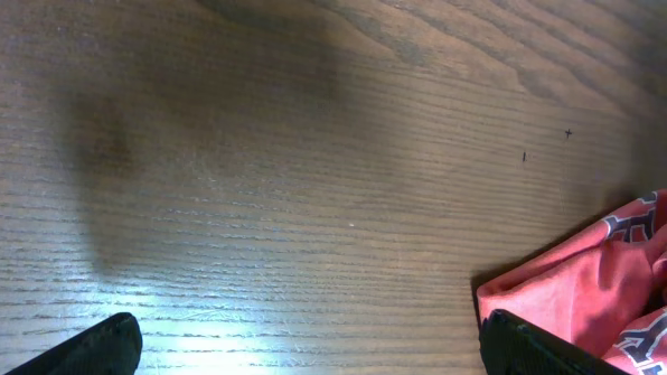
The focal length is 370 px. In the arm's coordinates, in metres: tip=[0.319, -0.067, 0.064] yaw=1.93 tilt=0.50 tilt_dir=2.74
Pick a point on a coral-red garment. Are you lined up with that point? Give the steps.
Coral-red garment: at (579, 291)
Where the gripper would land: (250, 259)
Gap right in the image ≈ 0.193 m
Gap up in the image ≈ -0.031 m
Image right, in the arm's axes = (cos(yaw), sin(yaw)) = (cos(1.93), sin(1.93)) = (-0.352, 0.936)
Image up, in the arm's axes = (-sin(yaw), cos(yaw)) = (-0.936, -0.352)
Move = gap right × image right + gap up × image up = 0.193 × (-0.352, 0.936) + (-0.031) × (-0.936, -0.352) = (-0.039, 0.192) m
Goal = tip + move = (0.319, -0.067) + (-0.039, 0.192) = (0.280, 0.125) m
Distance to move = √((-0.039)² + 0.192²) = 0.196 m
Lined up (within 0.02 m)? 0.196 ≥ 0.02, so no
